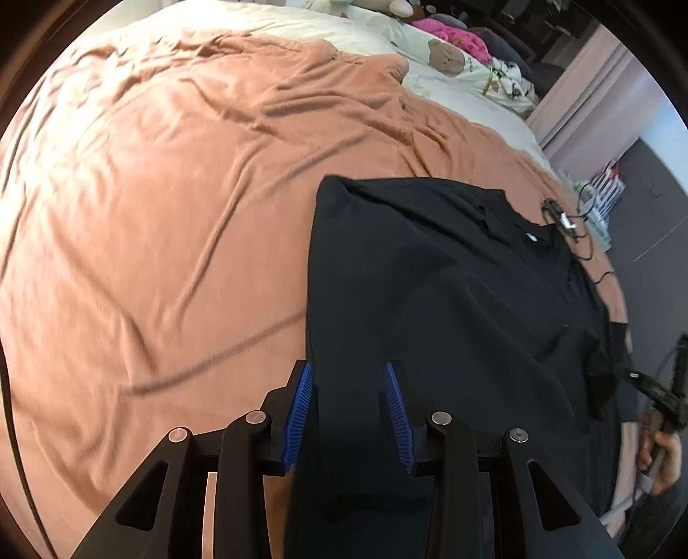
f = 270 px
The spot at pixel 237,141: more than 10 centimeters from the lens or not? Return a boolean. True
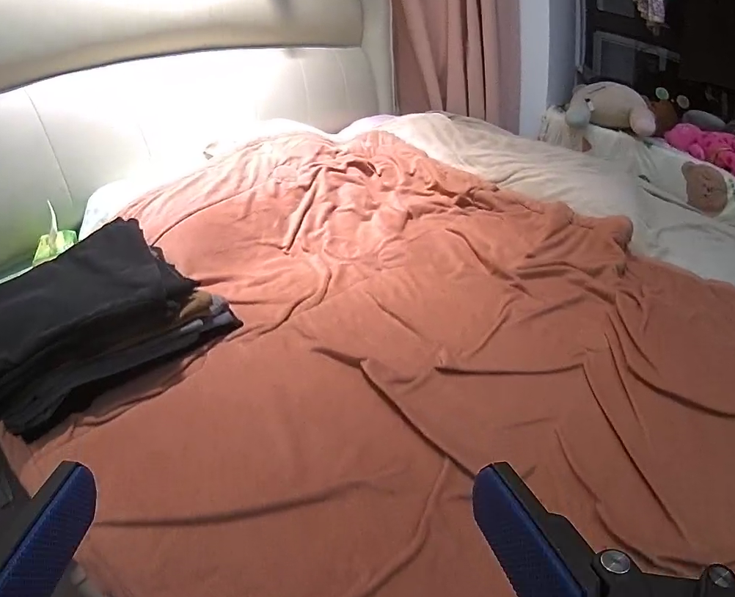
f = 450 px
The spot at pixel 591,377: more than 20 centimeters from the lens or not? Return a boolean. True
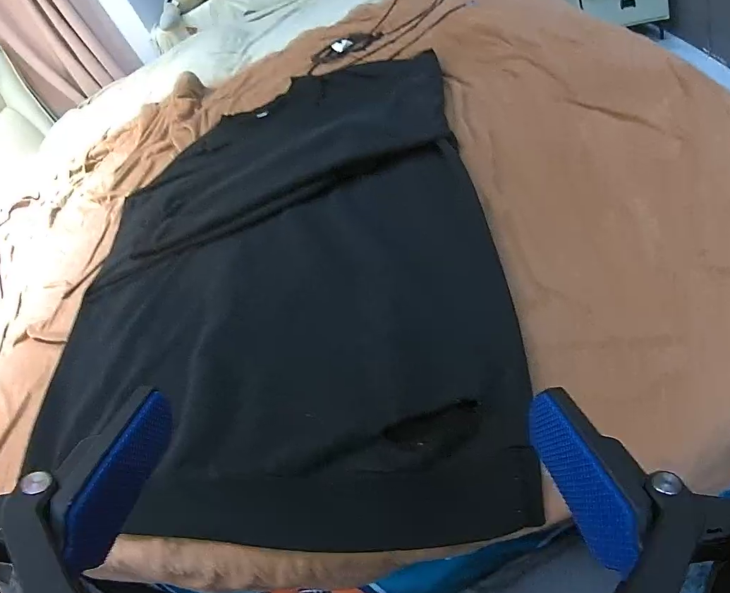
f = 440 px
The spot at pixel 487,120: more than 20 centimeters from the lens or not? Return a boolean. True
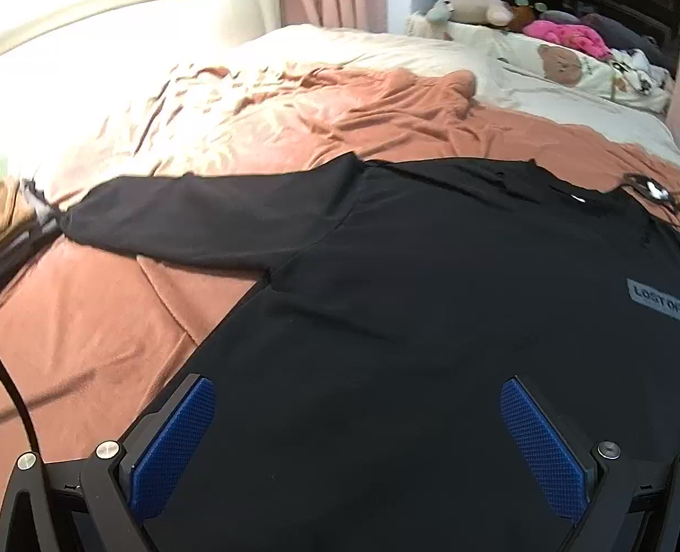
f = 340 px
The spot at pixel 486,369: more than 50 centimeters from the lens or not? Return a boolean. False
